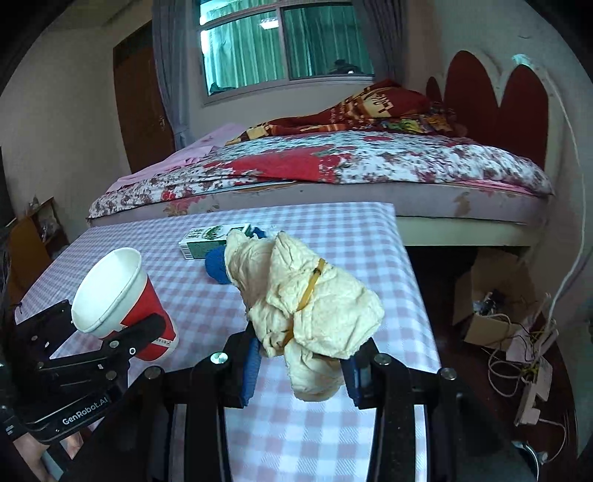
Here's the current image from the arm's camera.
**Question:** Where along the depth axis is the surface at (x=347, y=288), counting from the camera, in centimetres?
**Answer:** 9.1 cm

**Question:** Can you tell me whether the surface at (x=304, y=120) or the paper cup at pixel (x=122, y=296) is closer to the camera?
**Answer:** The paper cup at pixel (x=122, y=296)

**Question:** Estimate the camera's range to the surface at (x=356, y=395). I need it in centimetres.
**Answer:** 6.6 cm

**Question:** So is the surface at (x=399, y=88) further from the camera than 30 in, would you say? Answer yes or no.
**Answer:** Yes

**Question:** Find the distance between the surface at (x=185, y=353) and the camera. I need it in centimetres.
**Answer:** 22.3 cm

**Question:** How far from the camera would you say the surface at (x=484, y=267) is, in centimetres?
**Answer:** 65.5 cm

